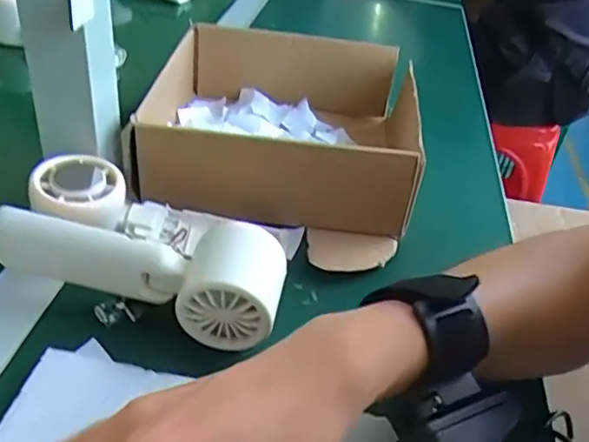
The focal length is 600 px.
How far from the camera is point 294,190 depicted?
1.373ft

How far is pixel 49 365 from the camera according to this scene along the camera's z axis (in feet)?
1.016

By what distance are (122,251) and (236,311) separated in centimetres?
7.3

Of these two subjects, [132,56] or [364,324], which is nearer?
[364,324]

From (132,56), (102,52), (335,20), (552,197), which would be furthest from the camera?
(552,197)

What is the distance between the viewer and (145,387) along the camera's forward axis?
0.310 metres

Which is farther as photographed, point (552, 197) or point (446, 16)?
point (552, 197)

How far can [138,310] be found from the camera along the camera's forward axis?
0.356 m

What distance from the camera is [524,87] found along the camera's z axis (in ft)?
4.097

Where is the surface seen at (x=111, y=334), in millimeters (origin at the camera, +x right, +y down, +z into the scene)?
(-107, 66, 349)

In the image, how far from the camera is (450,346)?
0.270 m

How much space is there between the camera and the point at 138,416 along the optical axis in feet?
0.713

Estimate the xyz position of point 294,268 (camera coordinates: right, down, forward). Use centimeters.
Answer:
(0.0, 3.2, 40.2)

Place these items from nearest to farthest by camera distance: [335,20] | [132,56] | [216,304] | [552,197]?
[216,304]
[132,56]
[335,20]
[552,197]

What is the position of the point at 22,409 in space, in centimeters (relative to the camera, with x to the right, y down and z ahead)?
(-13.3, 9.2, 29.0)

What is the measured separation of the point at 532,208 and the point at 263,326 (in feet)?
3.487

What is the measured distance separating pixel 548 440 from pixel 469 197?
0.489m

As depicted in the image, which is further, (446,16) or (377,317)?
(446,16)

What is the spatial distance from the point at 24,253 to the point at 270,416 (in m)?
0.197

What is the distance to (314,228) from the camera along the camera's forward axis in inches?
17.18

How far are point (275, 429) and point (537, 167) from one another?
1.379 meters

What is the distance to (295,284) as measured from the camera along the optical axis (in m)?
0.397

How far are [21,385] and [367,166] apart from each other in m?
0.244
